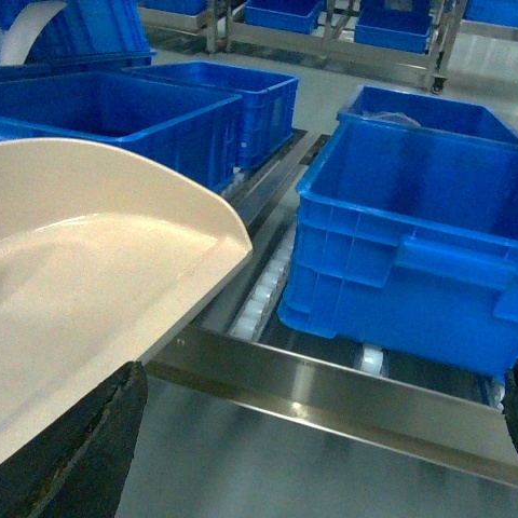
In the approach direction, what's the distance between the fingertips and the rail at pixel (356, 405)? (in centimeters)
Approx. 22.9 cm.

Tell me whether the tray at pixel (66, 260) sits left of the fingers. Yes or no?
yes

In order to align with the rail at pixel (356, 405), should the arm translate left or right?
Right, I think.

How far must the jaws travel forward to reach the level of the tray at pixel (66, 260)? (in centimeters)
16.4 cm ahead.

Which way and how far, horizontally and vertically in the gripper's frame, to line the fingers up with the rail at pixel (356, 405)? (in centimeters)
The alignment correction needed for the rail at pixel (356, 405) in the gripper's frame is 6.5 cm to the right and 27.0 cm down.

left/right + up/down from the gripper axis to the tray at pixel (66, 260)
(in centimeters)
The gripper should go 15.1 cm to the left and 6.6 cm down.

